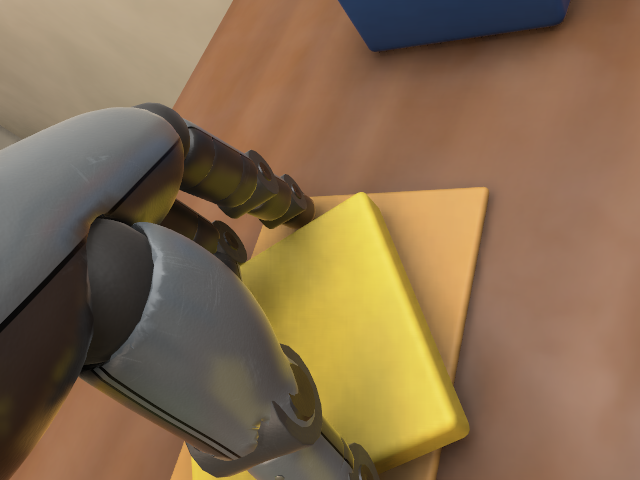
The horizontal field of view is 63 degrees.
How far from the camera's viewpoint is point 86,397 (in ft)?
0.82

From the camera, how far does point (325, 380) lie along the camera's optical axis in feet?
0.52

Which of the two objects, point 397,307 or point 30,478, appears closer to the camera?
point 397,307

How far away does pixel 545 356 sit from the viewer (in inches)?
5.79

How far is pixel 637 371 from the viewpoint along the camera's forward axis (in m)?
0.13

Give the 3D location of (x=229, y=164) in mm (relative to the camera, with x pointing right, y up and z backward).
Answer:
(-26, 22, -152)

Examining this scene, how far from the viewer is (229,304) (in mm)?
93

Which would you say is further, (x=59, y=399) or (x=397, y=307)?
(x=397, y=307)

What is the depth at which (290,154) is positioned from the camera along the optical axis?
253mm

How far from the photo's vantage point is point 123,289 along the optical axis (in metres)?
0.08

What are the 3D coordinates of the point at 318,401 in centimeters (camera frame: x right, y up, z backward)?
(0.0, -3.7, -12.0)

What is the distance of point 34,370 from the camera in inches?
2.51

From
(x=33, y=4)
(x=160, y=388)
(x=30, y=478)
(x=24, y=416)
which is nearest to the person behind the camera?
(x=24, y=416)

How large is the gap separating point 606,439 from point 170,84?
1495 millimetres

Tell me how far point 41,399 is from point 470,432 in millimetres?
119

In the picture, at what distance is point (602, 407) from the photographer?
0.13 meters

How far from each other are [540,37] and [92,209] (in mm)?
185

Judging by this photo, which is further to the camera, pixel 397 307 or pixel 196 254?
pixel 397 307

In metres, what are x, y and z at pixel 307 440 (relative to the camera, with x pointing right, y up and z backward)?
(-0.003, -0.041, -0.108)

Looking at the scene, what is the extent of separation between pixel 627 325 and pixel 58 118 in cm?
231.0

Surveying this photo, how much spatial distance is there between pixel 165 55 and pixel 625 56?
1313 millimetres

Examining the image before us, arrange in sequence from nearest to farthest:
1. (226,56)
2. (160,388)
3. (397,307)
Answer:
(160,388) → (397,307) → (226,56)

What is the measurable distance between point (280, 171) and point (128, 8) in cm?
114.9
